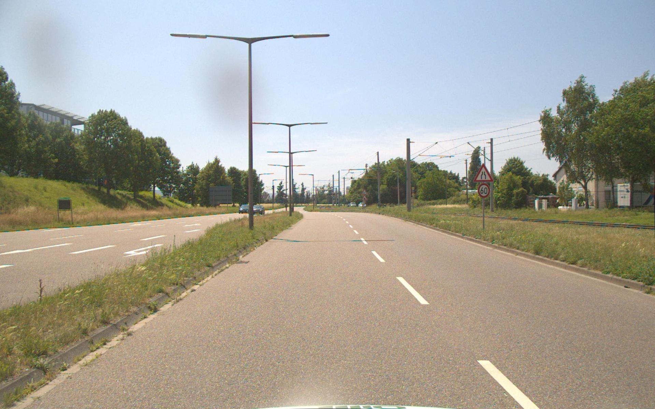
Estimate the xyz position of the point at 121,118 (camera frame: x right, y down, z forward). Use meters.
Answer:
(-27.03, -10.14, 70.42)

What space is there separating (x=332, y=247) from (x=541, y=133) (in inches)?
1732

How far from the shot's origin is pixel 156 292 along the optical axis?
336 inches

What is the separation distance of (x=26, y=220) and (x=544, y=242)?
31080 millimetres

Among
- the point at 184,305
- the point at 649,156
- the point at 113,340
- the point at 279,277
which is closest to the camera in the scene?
the point at 113,340

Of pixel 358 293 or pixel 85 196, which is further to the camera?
pixel 85 196

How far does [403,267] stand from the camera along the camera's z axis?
41.5 ft

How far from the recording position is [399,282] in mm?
10399

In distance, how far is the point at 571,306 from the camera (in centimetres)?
806

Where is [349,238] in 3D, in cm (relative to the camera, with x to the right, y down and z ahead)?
(68, 144, 2236)

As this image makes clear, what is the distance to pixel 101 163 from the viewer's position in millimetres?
70174

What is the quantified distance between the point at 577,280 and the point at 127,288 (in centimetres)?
815

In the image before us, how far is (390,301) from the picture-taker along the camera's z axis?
8434 mm

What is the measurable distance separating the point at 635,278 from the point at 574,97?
48376mm

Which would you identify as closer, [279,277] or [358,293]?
[358,293]

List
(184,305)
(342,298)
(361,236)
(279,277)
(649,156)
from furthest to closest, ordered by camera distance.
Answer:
(649,156) → (361,236) → (279,277) → (342,298) → (184,305)

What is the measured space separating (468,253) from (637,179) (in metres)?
47.1

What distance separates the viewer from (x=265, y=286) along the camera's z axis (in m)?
9.98

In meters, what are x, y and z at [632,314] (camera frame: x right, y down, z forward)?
(4.09, 1.47, 7.52)

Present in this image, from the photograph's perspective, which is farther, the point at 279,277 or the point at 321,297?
the point at 279,277

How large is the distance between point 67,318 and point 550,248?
11.5 m

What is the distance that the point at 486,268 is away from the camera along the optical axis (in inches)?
487

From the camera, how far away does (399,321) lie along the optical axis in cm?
694
